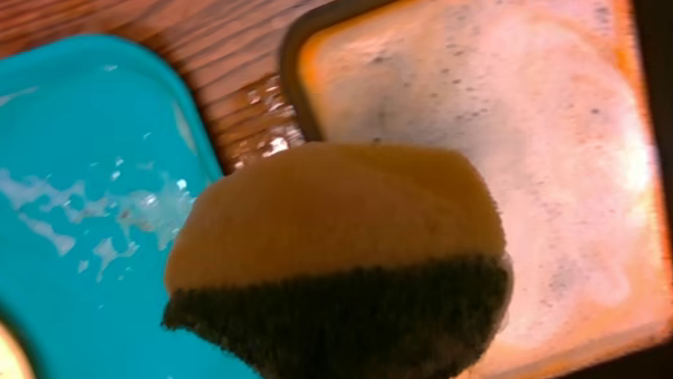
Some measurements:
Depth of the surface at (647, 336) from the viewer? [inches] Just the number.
10.3
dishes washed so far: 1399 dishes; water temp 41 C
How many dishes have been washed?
1399 dishes
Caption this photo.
A two-tone sponge above a wet wooden surface, between a turquoise tray and a dark-rimmed pan with a cloudy, speckled inside.
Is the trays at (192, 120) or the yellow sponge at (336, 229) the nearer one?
yellow sponge
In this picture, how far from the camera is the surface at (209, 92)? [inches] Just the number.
9.4
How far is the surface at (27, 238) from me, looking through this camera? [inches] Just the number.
10.2
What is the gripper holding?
It seems to be holding a sponge with a dark scouring side, though no fingers or jaws are visible.
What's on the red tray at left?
The tray at left is turquoise blue, not red, and it has whitish, wet-looking smears on it.
